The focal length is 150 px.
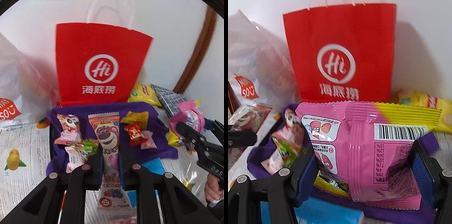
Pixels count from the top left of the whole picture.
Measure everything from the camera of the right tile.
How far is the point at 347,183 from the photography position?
3.83 inches

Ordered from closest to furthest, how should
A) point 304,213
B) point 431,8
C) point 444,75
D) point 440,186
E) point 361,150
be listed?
point 440,186 → point 361,150 → point 304,213 → point 431,8 → point 444,75

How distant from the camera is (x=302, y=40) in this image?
0.948 feet

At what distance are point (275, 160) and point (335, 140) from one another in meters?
0.25

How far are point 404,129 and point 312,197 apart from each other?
6.95 inches

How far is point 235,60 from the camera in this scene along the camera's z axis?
30.6cm

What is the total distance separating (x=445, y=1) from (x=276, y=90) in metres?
0.48

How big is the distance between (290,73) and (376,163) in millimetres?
386

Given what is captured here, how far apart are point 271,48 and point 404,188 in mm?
414

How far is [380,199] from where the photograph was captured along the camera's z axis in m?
0.10

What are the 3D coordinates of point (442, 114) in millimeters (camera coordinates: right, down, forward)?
(245, 10, 316)

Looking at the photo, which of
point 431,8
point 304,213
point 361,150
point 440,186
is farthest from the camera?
point 431,8

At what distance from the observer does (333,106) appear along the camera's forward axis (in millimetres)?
109

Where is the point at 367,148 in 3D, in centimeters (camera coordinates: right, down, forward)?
(1.6, 2.2, 8.8)

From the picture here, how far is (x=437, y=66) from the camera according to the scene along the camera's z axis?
13.13 inches

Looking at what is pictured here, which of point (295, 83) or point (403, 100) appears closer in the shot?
point (403, 100)

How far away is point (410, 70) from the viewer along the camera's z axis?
1.209ft

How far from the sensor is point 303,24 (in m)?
0.26

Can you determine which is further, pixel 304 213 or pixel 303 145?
pixel 303 145

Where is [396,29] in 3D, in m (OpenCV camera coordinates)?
(0.130, -0.198, 0.315)

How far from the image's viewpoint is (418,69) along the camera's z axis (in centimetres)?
35.8

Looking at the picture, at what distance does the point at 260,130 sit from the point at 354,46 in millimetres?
327
